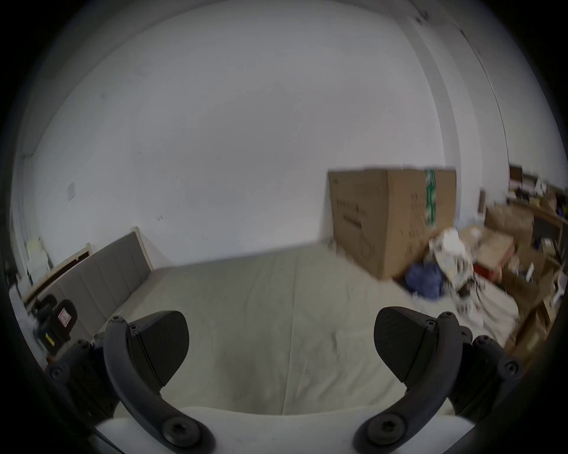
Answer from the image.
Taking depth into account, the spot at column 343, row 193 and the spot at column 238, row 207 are 26.5 in apart.
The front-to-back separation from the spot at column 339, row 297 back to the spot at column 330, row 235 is 24.2 in.
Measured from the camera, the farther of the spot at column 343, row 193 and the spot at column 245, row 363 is the spot at column 343, row 193.
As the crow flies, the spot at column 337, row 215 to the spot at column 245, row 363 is 38.0 in.
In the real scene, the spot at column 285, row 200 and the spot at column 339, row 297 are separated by 28.3 in, point to point.
